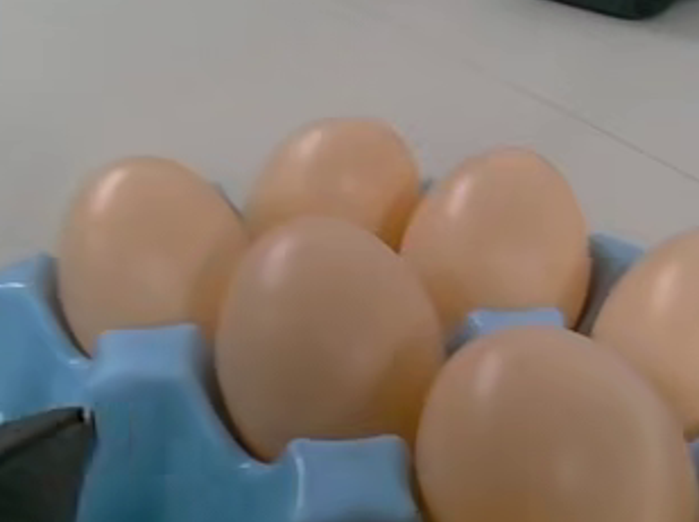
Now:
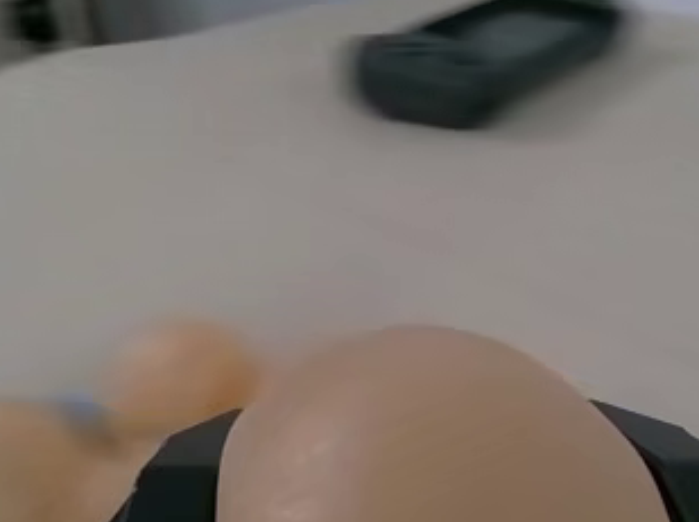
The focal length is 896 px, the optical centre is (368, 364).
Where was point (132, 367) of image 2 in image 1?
[292, 162]
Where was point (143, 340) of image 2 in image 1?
[306, 137]
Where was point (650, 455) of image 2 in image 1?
on the gripper
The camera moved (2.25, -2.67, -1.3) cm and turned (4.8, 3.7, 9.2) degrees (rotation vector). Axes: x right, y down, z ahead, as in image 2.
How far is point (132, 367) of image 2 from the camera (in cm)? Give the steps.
Same point in image 1: (292, 162)
Lens distortion: small
Corrected for the turn = (292, 162) rotated by (-4.8, -3.7, -9.2) degrees = (210, 257)
Parallax in y = 257 - 367 = -110 px
Pixels from centre = 257 - 364 = -107 px
Depth = (focal length * move down - pixels from centre * move ahead) / parallax = (896 * (-2.67) - (-107) * (-1.3)) / (-110) = (-2392.32 - 139.1) / (-110) = -2531.42 / (-110) = 23.0 cm
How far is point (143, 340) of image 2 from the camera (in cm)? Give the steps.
Same point in image 1: (306, 137)
Lens distortion: small
Corrected for the turn = (306, 137) rotated by (-4.8, -3.7, -9.2) degrees = (220, 231)
Parallax in y = 231 - 340 = -109 px
Pixels from centre = 231 - 364 = -133 px
Depth = (focal length * move down - pixels from centre * move ahead) / parallax = (896 * (-2.67) - (-133) * (-1.3)) / (-109) = (-2392.32 - 172.9) / (-109) = -2565.22 / (-109) = 23.5 cm
